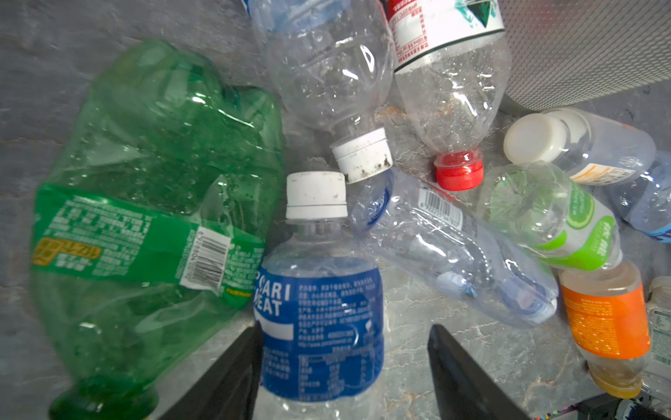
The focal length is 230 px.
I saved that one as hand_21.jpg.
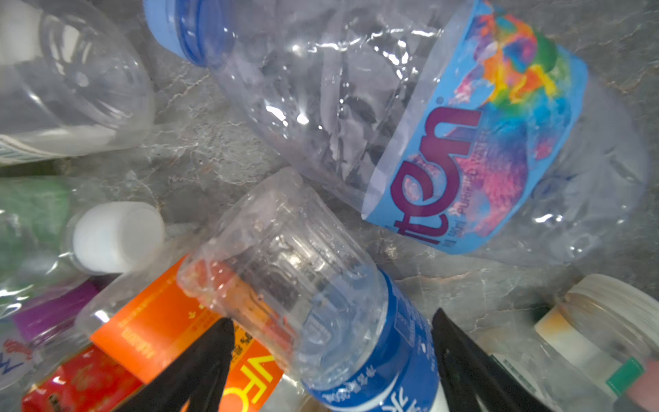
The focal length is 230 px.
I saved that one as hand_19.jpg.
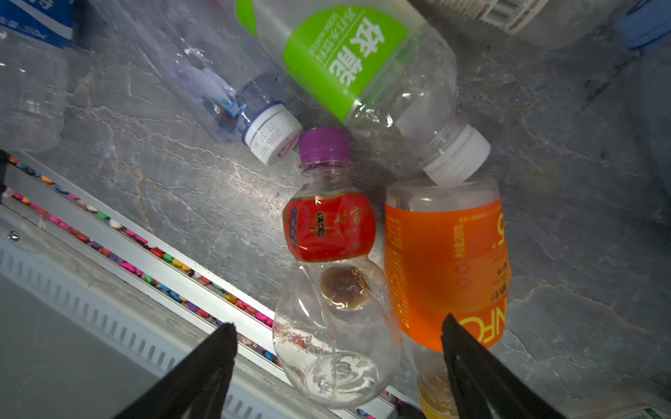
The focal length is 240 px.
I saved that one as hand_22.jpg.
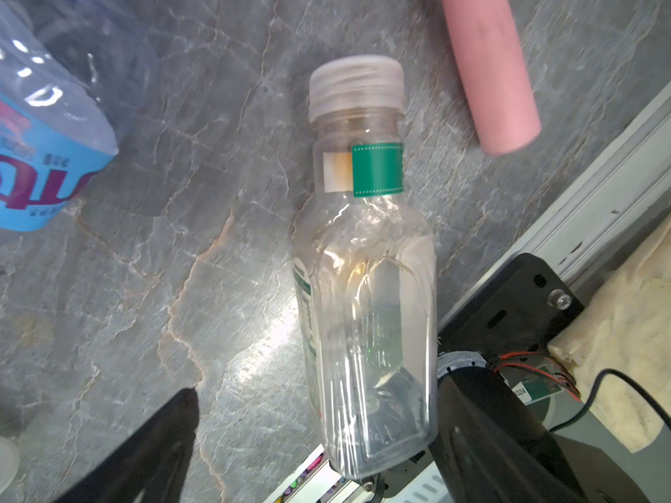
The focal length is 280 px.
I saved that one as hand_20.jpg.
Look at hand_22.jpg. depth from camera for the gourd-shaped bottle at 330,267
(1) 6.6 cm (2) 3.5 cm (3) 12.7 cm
3
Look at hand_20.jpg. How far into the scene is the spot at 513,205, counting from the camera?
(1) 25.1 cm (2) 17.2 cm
2
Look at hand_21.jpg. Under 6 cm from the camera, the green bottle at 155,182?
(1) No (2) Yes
1
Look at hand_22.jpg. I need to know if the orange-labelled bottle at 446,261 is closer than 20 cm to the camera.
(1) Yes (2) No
1
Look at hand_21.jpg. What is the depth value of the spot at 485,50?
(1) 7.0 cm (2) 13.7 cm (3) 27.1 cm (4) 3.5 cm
2
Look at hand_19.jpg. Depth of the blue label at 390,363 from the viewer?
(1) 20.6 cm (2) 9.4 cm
2
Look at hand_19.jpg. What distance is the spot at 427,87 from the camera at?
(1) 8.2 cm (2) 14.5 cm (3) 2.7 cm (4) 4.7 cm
1
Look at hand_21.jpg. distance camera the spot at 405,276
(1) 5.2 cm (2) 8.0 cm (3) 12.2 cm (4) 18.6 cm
4
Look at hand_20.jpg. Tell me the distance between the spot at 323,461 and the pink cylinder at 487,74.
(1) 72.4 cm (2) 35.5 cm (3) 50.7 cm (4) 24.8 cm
4
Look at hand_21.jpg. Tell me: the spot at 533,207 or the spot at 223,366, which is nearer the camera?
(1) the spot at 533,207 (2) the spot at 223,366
2
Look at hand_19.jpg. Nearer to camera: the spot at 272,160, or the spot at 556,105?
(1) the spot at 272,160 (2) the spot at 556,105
2
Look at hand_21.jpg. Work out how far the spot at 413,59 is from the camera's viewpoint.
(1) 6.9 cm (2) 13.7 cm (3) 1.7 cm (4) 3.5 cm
2
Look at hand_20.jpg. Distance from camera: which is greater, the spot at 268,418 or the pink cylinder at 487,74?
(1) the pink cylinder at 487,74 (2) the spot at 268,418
2
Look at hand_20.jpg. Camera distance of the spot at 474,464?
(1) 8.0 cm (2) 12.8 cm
1
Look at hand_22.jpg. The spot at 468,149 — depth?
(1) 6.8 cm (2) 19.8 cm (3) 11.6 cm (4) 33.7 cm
3
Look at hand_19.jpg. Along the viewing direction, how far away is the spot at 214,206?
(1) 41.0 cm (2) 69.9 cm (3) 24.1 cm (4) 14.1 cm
4
